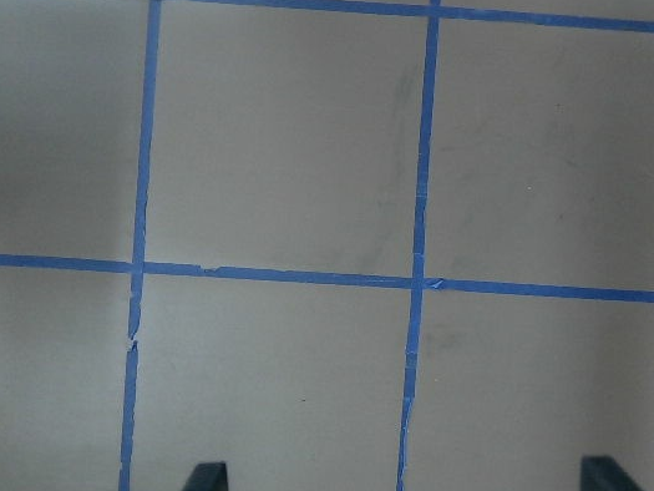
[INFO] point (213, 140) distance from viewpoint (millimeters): 512
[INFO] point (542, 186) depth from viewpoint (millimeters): 502
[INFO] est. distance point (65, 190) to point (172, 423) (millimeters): 222
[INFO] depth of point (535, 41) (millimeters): 506
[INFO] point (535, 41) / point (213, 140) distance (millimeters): 295
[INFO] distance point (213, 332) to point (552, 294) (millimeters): 299
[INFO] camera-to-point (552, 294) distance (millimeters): 499
